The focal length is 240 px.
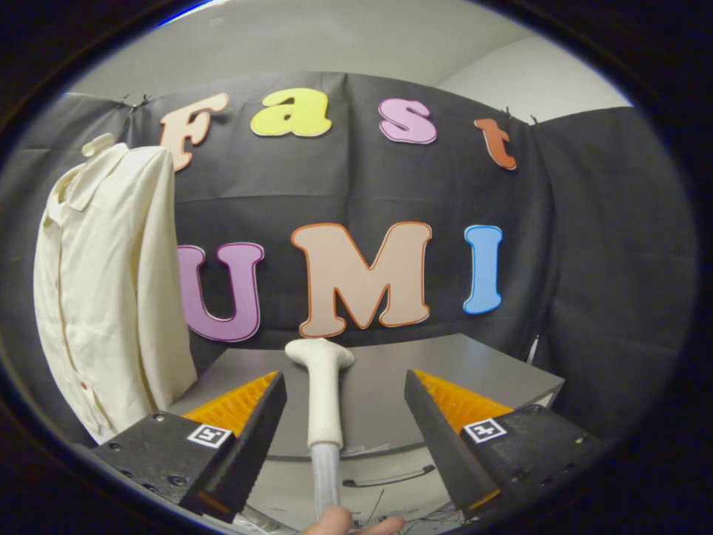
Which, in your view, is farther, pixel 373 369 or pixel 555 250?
pixel 555 250

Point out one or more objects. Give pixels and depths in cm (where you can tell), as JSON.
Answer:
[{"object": "cream shirt", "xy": [105, 290]}, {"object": "grey desk", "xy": [506, 386], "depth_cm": 25.4}]

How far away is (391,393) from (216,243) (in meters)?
0.517

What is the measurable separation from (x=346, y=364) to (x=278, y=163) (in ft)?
1.770

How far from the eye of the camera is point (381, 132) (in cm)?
58.4

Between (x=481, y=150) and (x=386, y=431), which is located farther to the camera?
(x=481, y=150)

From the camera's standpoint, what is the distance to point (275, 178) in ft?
1.753

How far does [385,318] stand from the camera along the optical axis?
0.598 metres

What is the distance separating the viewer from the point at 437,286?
2.044 feet

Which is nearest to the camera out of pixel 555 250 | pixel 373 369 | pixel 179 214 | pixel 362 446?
pixel 362 446

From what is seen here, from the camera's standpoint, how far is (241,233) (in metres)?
0.522

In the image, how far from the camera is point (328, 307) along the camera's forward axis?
565 mm

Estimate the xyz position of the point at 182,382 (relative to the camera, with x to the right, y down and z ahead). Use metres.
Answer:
(-0.231, 0.173, 0.226)

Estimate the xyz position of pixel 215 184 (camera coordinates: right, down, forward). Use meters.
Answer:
(-0.350, -0.243, 0.505)

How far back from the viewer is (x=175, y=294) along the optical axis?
0.242 m

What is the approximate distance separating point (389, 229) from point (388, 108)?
453 mm

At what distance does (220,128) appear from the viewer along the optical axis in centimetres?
49.9

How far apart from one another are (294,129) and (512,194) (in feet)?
2.369
